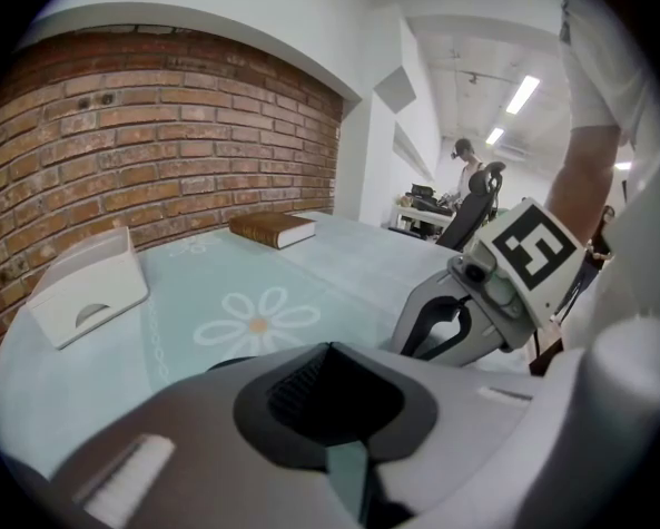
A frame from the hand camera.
The z-distance from the camera to the point at (173,235) is 408mm.
The picture puts the point at (286,198) at a depth of 743mm.
Between the point at (374,205) and the point at (351,340), the more distant from the lens is the point at (374,205).
In camera coordinates, the point at (444,125) has a depth of 3281mm.
From where the picture was taken, the point at (411,297) is about 163mm away.
The camera sees the point at (412,206) at a depth of 1633mm.
The point at (351,340) and the point at (286,198) sit about 720mm from each other.
